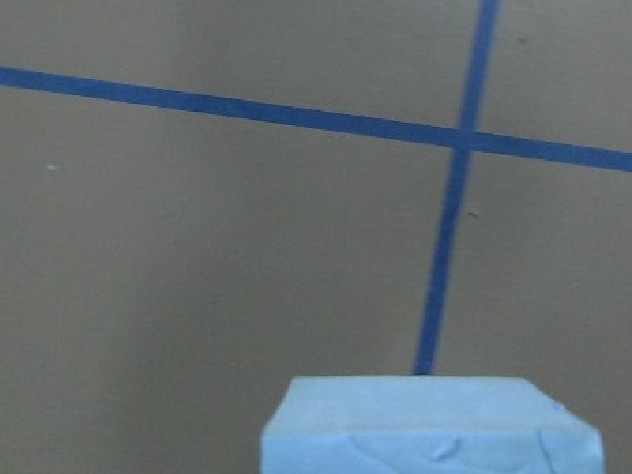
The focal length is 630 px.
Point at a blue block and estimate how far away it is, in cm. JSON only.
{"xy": [341, 432], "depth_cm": 13.0}
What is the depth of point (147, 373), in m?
0.32
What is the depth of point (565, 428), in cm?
13.3
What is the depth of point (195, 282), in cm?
32.4
